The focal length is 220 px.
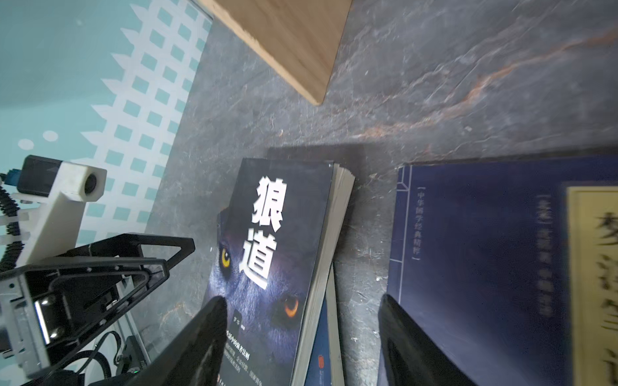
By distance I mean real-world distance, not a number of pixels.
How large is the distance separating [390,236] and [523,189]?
8.2 centimetres

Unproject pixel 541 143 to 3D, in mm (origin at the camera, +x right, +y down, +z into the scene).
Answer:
(141, -28, 137)

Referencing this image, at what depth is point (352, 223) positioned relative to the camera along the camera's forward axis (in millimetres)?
199

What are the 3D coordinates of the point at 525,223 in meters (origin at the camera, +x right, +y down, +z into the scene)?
(0.118, 0.016, 0.125)

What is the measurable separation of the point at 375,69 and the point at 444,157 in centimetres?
11.0

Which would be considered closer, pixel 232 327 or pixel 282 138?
pixel 232 327

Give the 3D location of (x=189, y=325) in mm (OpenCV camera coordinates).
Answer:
(-41, 42, 76)

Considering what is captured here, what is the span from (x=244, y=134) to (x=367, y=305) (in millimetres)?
278

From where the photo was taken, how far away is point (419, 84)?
19.0cm

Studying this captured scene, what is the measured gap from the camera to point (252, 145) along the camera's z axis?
32.3 centimetres

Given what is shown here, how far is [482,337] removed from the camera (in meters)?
0.126

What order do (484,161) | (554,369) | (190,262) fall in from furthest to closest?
(190,262), (484,161), (554,369)

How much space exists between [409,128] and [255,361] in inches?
8.83

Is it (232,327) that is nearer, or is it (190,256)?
(232,327)

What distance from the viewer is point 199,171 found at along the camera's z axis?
408 millimetres

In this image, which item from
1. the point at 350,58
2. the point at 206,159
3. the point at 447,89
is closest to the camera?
the point at 447,89

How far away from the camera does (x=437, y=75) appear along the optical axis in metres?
0.182

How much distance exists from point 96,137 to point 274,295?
0.576 metres

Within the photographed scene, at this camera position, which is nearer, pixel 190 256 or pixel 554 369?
pixel 554 369

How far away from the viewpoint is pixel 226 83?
42.0 cm

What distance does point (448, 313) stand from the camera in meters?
0.138

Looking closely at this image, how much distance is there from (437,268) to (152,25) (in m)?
0.748

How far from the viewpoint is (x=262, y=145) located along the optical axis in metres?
0.306
